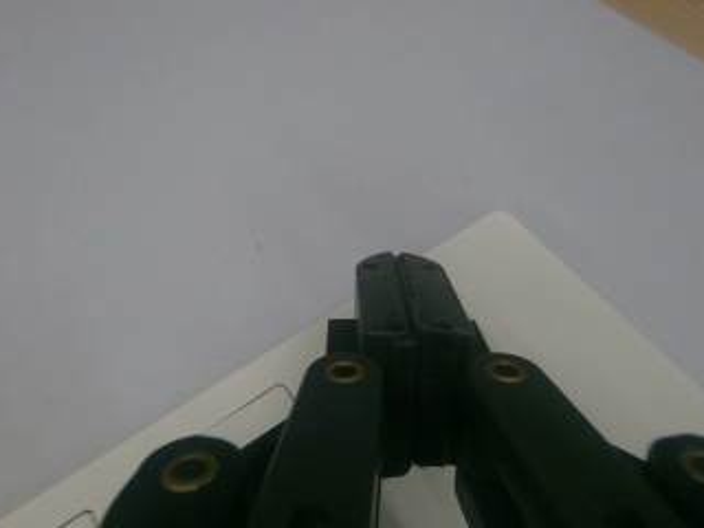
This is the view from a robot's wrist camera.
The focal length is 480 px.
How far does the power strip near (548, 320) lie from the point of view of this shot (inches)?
~4.8in
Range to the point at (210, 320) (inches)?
~5.7in
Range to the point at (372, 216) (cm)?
~16.8cm
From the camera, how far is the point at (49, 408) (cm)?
~12.9cm
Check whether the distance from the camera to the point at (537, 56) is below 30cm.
Yes
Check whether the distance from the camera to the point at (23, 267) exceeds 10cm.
Yes
